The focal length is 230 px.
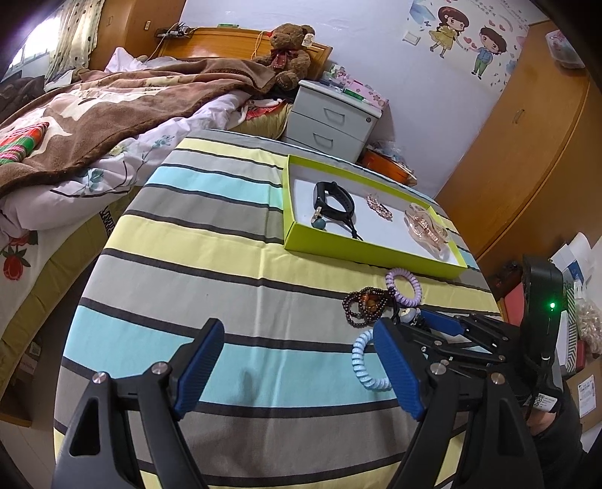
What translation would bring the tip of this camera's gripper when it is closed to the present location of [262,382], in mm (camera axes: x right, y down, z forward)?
(-24, 49, 10)

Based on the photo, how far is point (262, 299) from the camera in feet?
0.598

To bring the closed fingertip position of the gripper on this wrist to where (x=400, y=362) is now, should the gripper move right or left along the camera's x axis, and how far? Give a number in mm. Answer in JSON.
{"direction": "right", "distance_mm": 42}

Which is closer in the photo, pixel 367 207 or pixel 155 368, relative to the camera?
pixel 155 368

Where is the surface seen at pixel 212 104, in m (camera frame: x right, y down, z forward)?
(-0.263, -0.479, 0.566)

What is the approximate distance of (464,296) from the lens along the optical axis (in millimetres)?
287

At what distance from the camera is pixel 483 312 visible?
28.2cm

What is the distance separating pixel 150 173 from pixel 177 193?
0.267 m

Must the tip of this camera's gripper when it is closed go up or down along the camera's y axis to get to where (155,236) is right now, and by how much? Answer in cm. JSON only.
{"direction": "up", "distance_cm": 5.5}

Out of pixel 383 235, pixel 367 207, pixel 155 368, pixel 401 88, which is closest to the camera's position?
pixel 155 368

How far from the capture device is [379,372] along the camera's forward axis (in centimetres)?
17.0

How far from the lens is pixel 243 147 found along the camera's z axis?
0.341 m

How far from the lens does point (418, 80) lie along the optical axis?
3.090 feet

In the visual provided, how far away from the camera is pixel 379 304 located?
0.213m

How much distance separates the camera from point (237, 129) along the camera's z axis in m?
0.730

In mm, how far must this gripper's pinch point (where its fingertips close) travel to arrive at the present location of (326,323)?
66

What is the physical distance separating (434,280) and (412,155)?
1.334 metres

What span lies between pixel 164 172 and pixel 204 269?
16.1 cm

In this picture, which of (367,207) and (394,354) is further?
(367,207)

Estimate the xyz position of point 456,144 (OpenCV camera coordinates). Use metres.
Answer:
(1.024, -0.740, 1.097)

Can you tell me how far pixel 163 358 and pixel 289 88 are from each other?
1180 mm

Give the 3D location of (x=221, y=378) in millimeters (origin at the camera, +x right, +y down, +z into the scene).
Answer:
(-50, 79, 133)

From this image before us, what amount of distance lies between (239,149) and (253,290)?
0.255m

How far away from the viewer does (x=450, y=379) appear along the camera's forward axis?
6.4 cm

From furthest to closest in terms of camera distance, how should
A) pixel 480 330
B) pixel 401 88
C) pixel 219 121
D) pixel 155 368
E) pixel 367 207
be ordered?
pixel 401 88, pixel 219 121, pixel 367 207, pixel 480 330, pixel 155 368

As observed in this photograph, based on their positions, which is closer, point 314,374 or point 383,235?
point 314,374

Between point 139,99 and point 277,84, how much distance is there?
0.657m
